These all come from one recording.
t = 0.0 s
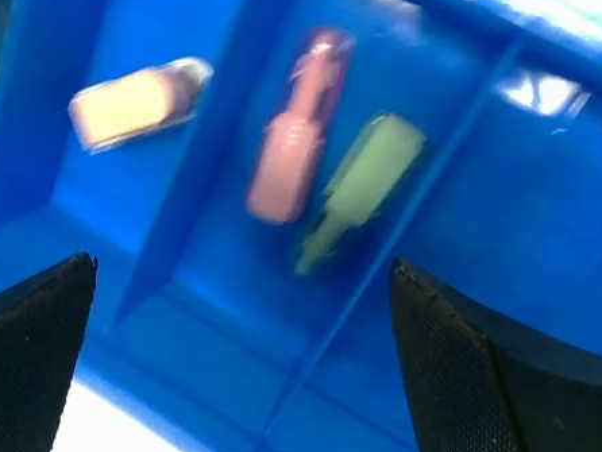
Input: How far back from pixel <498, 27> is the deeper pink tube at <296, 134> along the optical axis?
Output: The deeper pink tube at <296, 134> sits 6.9 centimeters further back.
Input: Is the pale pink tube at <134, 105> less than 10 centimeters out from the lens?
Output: no
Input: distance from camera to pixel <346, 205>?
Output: About 22.7 centimeters.
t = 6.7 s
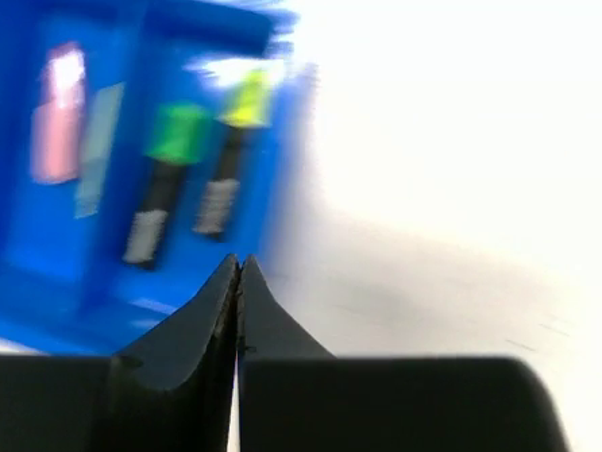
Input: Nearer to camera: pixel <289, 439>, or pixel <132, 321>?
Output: Closer: pixel <289, 439>
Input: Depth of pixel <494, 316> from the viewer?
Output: About 33.4 centimeters from the camera.
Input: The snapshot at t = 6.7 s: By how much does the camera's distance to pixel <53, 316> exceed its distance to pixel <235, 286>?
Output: Approximately 17.5 centimeters.
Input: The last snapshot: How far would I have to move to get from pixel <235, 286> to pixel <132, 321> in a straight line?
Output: Estimated: 22.0 centimeters.
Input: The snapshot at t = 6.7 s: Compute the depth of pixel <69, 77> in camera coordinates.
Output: Estimated at 32.2 centimeters.
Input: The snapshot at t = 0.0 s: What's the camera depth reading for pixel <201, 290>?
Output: Estimated at 27.7 centimeters.
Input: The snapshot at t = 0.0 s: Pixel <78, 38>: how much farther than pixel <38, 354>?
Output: The gap is 12.1 centimeters.
